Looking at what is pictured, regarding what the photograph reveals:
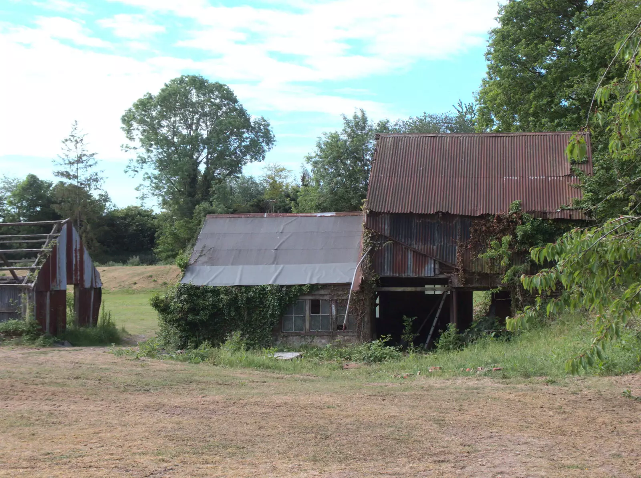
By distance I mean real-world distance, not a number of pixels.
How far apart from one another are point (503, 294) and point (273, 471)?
1582 centimetres

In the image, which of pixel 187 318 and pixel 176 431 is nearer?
pixel 176 431

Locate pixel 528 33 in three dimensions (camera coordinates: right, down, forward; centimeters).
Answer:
(922, -915, 2561)

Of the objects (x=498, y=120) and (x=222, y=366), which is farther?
(x=498, y=120)

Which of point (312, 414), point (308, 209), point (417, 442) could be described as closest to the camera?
point (417, 442)

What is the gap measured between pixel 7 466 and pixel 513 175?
16.7 meters

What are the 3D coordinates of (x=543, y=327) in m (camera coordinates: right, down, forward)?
(6.05, 2.41, 15.66)

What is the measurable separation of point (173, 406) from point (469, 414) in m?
4.28

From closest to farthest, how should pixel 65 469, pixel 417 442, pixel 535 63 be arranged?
1. pixel 65 469
2. pixel 417 442
3. pixel 535 63

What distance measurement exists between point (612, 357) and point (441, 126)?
142ft

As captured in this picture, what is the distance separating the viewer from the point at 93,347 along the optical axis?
1714cm

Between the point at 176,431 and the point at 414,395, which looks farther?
the point at 414,395

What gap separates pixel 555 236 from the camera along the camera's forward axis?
57.7ft

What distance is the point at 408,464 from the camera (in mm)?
6039

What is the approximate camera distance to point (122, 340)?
65.7 ft

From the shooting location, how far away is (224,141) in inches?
1839

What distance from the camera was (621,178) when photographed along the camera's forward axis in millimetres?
16281

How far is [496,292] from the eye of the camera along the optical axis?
18.8 metres

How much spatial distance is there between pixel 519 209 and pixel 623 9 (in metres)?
10.3

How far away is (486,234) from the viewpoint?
18.0m

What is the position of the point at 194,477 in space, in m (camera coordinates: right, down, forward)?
(-1.21, 2.28, 5.52)

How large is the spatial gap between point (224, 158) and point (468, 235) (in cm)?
3215

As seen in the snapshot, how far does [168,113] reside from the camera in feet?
153
